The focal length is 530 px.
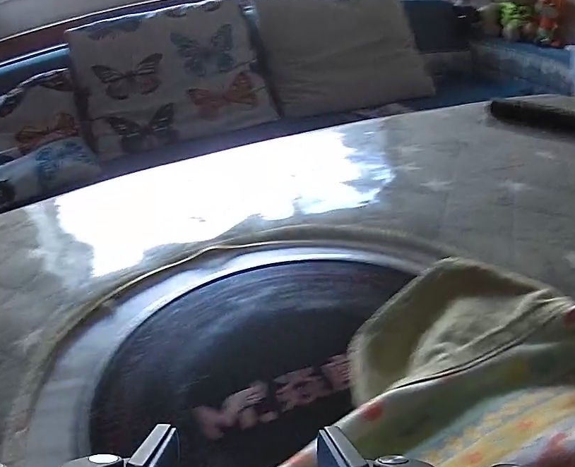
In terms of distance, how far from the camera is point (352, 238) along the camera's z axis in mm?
369

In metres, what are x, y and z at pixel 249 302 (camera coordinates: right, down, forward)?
(-0.023, 0.042, 0.316)

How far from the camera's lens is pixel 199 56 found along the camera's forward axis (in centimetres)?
164.3

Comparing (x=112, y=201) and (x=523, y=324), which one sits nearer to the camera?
(x=523, y=324)

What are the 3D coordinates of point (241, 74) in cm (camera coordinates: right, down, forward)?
(-14.5, -53.7, 169.8)

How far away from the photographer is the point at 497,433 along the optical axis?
18.4 cm

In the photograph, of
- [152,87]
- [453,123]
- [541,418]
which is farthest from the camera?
[152,87]

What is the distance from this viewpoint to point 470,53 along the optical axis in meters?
2.03

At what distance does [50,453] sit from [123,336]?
9.0 centimetres

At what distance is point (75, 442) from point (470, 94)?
73.95 inches

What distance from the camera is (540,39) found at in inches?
70.58

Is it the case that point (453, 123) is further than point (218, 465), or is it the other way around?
point (453, 123)

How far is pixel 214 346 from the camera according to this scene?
0.928 ft

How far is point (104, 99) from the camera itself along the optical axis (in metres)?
1.57

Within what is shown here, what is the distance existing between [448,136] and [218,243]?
11.93 inches

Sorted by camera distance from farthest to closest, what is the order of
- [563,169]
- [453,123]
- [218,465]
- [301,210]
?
[453,123] → [563,169] → [301,210] → [218,465]

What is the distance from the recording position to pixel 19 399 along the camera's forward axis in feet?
0.82

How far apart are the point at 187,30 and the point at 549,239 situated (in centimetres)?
152.6

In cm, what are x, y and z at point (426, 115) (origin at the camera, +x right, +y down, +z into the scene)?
(17.0, -14.8, 61.8)

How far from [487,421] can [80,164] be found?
4.814 feet

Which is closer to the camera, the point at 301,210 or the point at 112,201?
the point at 301,210

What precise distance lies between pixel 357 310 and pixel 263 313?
0.182ft

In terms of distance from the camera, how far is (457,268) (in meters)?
0.28
